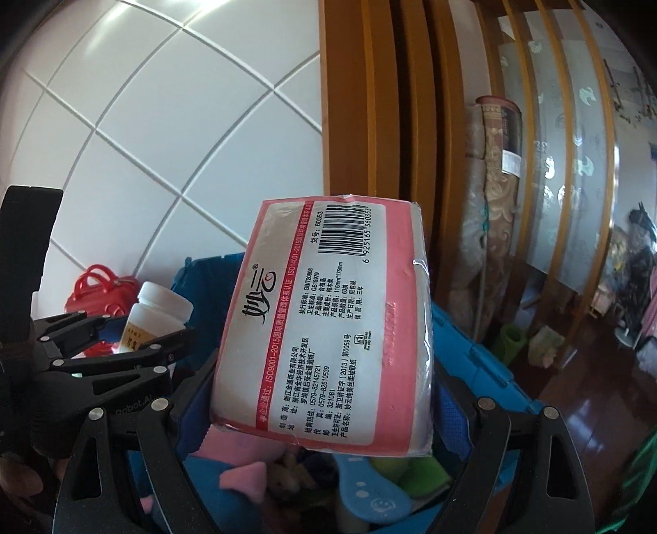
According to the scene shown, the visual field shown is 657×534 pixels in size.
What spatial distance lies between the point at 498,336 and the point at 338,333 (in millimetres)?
1251

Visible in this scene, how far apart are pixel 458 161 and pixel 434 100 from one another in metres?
0.223

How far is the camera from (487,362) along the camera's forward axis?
0.703 feet

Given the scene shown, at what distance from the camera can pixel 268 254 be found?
0.362 ft

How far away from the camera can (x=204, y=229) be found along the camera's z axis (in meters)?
0.688

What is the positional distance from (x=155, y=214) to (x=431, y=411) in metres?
0.813

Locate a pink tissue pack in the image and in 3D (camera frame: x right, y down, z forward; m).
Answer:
(329,329), at (0.002, 0.018, 0.093)

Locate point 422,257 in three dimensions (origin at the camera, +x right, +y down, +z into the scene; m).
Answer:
(0.042, -0.009, 0.105)

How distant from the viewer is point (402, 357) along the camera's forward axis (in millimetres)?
86

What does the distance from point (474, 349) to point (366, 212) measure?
0.697ft

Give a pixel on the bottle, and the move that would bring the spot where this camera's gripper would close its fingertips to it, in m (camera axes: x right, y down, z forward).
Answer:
[160,312], offset (-0.107, -0.015, 0.008)

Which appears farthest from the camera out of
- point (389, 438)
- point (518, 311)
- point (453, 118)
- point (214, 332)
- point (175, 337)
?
point (518, 311)

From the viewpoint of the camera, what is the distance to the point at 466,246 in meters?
0.847

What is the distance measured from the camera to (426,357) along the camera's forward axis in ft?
0.280

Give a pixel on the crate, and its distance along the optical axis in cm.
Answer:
(485,362), 21.6 cm

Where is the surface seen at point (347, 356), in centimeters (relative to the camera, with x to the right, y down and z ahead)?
(0.8, 2.8, 8.8)

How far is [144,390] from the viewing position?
7.8 cm

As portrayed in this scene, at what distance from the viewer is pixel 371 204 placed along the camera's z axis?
0.390 ft

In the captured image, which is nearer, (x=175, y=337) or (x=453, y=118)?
(x=175, y=337)

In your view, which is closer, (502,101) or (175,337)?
(175,337)
